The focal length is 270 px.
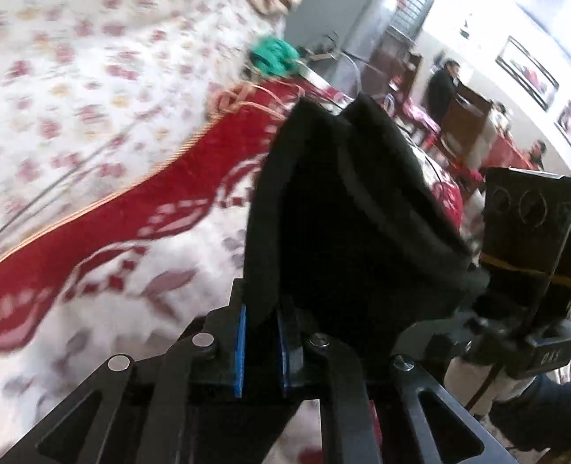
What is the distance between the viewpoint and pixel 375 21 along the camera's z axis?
0.90 metres

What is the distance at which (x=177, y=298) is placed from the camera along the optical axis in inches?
10.54

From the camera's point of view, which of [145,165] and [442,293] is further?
[145,165]

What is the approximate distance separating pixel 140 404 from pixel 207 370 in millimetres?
22

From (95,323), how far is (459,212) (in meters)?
0.69

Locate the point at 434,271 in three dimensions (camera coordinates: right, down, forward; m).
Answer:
(0.059, 0.016, 0.096)

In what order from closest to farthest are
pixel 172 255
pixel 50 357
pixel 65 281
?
pixel 50 357 → pixel 65 281 → pixel 172 255

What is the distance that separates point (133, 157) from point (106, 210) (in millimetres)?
94

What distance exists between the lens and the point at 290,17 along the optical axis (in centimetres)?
61.5

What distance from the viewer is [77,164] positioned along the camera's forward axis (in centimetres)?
27.5

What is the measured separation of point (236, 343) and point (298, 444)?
0.695ft

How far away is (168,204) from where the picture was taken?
1.258ft

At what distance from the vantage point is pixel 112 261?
270 millimetres

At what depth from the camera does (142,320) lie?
23.4cm

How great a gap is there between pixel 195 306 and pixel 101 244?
0.15 meters

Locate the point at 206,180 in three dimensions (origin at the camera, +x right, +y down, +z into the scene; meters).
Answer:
(-0.133, -0.088, 0.444)

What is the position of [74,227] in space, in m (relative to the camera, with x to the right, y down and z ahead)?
(-0.282, -0.004, 0.286)

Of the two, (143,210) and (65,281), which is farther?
(143,210)

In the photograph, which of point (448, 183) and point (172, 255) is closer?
point (172, 255)

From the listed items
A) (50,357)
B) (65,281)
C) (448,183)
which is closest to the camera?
(50,357)

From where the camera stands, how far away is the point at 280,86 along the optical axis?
0.54m

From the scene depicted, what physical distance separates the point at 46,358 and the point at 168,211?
26.5 cm

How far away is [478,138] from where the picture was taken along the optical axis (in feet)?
4.64
